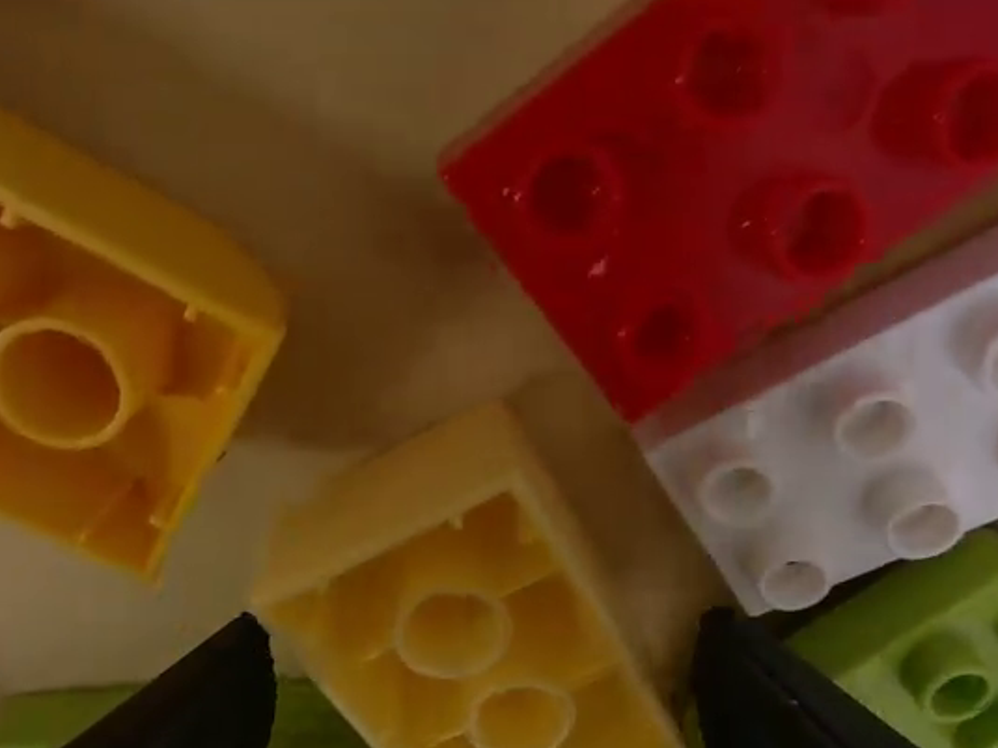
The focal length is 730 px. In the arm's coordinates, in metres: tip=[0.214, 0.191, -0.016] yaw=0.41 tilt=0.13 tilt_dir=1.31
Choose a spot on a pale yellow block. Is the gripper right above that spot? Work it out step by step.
Pale yellow block: at (512, 672)
Going straight down, the gripper lands at: (486, 653)
Gap right in the image ≈ 0.002 m
Gap up in the image ≈ 0.002 m
Image right, in the arm's axes = (cos(yaw), sin(yaw)) = (cos(0.41), sin(0.41)) = (0.917, 0.399)
Image up, in the arm's axes = (-sin(yaw), cos(yaw)) = (-0.399, 0.917)
Move = gap right × image right + gap up × image up = 0.002 × (0.917, 0.399) + 0.002 × (-0.399, 0.917) = (0.001, 0.003) m
New position = tip + move = (0.214, 0.191) + (0.001, 0.003) = (0.215, 0.194) m
Length of the move = √(0.001² + 0.003²) = 0.003 m
Lined up (within 0.02 m)? 0.003 < 0.02, so yes
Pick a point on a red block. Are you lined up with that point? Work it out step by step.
Red block: at (691, 180)
Going straight down, the gripper lands at: (486, 653)
Gap right in the image ≈ 0.020 m
Gap up in the image ≈ 0.059 m
Image right, in the arm's axes = (cos(yaw), sin(yaw)) = (cos(0.41), sin(0.41)) = (0.917, 0.399)
Image up, in the arm's axes = (-sin(yaw), cos(yaw)) = (-0.399, 0.917)
Move = gap right × image right + gap up × image up = 0.020 × (0.917, 0.399) + 0.059 × (-0.399, 0.917) = (-0.005, 0.062) m
New position = tip + move = (0.214, 0.191) + (-0.005, 0.062) = (0.209, 0.253) m
Length of the move = √((-0.005)² + 0.062²) = 0.062 m
Lined up (within 0.02 m)? 0.062 ≥ 0.02, so no
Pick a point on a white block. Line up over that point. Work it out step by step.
White block: at (877, 422)
Going straight down, the gripper lands at: (486, 653)
Gap right in the image ≈ 0.046 m
Gap up in the image ≈ 0.031 m
Image right, in the arm's axes = (cos(yaw), sin(yaw)) = (cos(0.41), sin(0.41)) = (0.917, 0.399)
Image up, in the arm's axes = (-sin(yaw), cos(yaw)) = (-0.399, 0.917)
Move = gap right × image right + gap up × image up = 0.046 × (0.917, 0.399) + 0.031 × (-0.399, 0.917) = (0.030, 0.047) m
New position = tip + move = (0.214, 0.191) + (0.030, 0.047) = (0.244, 0.238) m
Length of the move = √(0.030² + 0.047²) = 0.056 m
Already lined up (within 0.02 m)? 0.056 ≥ 0.02, so no
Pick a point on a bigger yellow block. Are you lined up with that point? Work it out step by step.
Bigger yellow block: at (58, 338)
Going straight down, the gripper lands at: (486, 653)
Gap right in the image ≈ -0.043 m
Gap up in the image ≈ 0.045 m
Image right, in the arm's axes = (cos(yaw), sin(yaw)) = (cos(0.41), sin(0.41)) = (0.917, 0.399)
Image up, in the arm's axes = (-sin(yaw), cos(yaw)) = (-0.399, 0.917)
Move = gap right × image right + gap up × image up = -0.043 × (0.917, 0.399) + 0.045 × (-0.399, 0.917) = (-0.057, 0.024) m
New position = tip + move = (0.214, 0.191) + (-0.057, 0.024) = (0.157, 0.215) m
Length of the move = √((-0.057)² + 0.024²) = 0.062 m
Lined up (within 0.02 m)? 0.062 ≥ 0.02, so no
